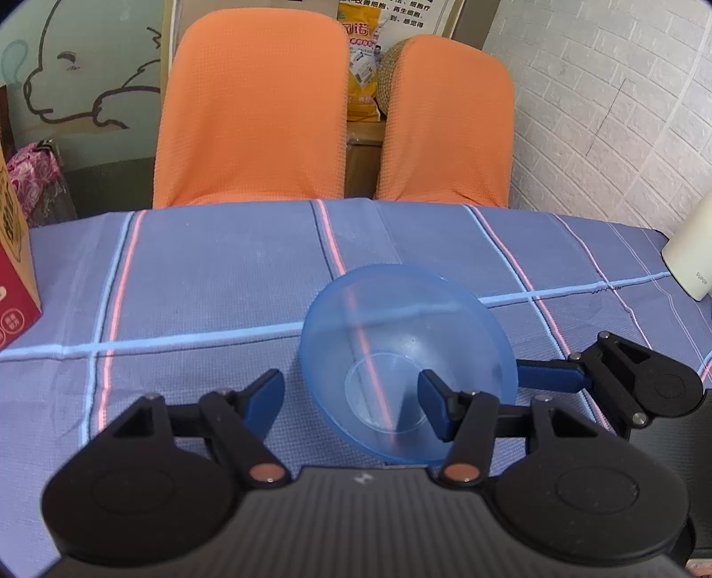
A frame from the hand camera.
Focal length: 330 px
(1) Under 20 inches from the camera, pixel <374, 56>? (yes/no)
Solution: No
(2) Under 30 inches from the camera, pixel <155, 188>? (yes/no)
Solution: Yes
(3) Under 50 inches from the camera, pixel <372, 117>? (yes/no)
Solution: Yes
